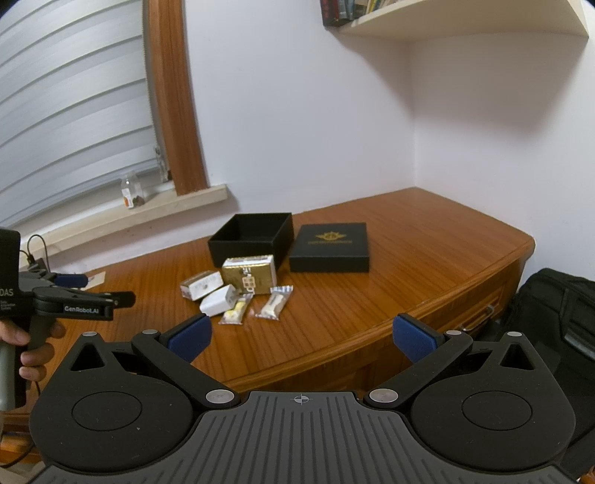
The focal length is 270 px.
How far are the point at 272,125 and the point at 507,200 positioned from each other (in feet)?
1.89

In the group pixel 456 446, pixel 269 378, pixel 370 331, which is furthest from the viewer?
pixel 370 331

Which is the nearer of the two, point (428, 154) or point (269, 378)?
point (269, 378)

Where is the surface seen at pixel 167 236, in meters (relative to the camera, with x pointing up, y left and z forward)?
(0.026, 0.315, 0.603)

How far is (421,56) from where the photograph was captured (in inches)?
22.96

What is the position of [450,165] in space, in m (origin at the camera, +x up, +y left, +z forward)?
(0.218, -0.399, 0.651)

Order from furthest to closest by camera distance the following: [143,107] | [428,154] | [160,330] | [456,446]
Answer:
[428,154], [143,107], [160,330], [456,446]

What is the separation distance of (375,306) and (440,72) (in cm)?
62.3

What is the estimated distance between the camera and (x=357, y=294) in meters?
0.40

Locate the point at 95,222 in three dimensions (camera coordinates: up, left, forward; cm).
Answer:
(5.8, 47.6, 51.5)

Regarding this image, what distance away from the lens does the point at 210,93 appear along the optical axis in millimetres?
510

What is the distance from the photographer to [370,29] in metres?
0.50

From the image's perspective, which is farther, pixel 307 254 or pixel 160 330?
pixel 307 254

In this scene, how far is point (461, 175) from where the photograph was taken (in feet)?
2.06

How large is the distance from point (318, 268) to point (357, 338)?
0.16m

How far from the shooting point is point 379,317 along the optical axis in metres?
0.35

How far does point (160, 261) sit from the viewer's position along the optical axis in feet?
1.82

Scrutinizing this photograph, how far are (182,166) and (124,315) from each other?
32.9 centimetres

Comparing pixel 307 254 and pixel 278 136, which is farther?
pixel 278 136

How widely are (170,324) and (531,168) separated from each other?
0.74 m

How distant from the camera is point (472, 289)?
1.257ft

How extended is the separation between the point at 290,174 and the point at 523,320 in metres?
0.61

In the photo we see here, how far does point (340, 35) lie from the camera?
1.783ft
